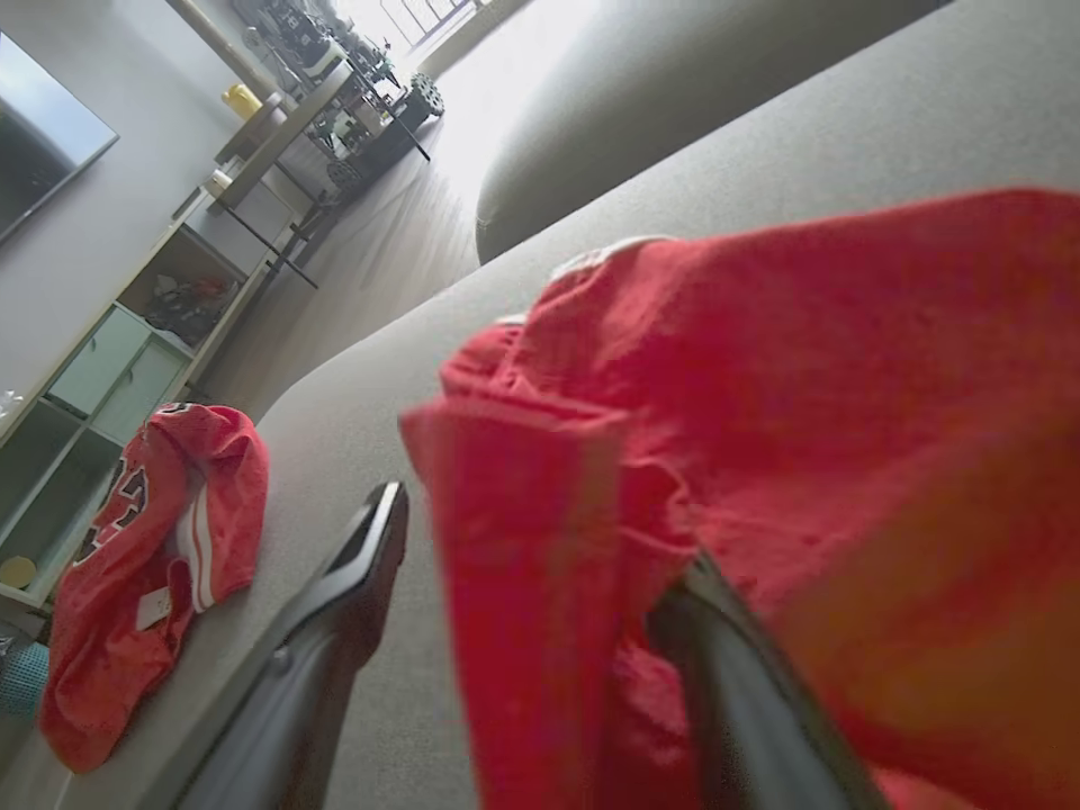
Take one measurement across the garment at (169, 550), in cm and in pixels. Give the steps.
Actual size ≈ 24.0 cm
Endpoints: (66, 766), (237, 411)
Size in pixels = √((237 - 66)² + (766 - 411)²) = 394 px
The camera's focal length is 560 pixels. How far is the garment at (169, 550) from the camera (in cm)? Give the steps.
Distance from the camera = focal length · actual size / size in pixels = 560 · 24.0 / 394 = 34.1 cm
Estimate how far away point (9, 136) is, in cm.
195.5
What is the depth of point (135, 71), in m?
2.47
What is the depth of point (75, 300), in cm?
206.9
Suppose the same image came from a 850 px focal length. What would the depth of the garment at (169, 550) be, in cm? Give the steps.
Distance from the camera = focal length · actual size / size in pixels = 850 · 24.0 / 394 = 51.8 cm
